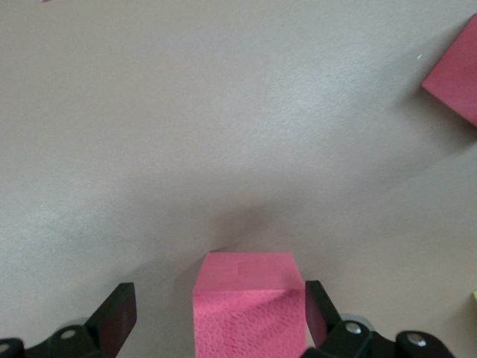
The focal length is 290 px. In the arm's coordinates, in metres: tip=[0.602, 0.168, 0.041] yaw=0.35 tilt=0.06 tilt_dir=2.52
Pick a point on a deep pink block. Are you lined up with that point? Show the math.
Deep pink block: at (451, 81)
Spot straight below the gripper: (221, 285)
Error right in the image ~ 0.144 m
Error up in the image ~ 0.119 m
Image right, in the arm's axes = (cos(yaw), sin(yaw)) = (cos(0.35), sin(0.35)) = (0.939, 0.343)
Image up, in the arm's axes = (-sin(yaw), cos(yaw)) = (-0.343, 0.939)
Move = error right * image right + error up * image up = 0.144 * (0.939, 0.343) + 0.119 * (-0.343, 0.939) = (0.094, 0.161) m
Goal = tip + move = (0.602, 0.168) + (0.094, 0.161) = (0.696, 0.329) m
Length of the move = sqrt(0.094**2 + 0.161**2) = 0.186 m
Lined up (within 0.02 m)? 0.186 >= 0.02, so no
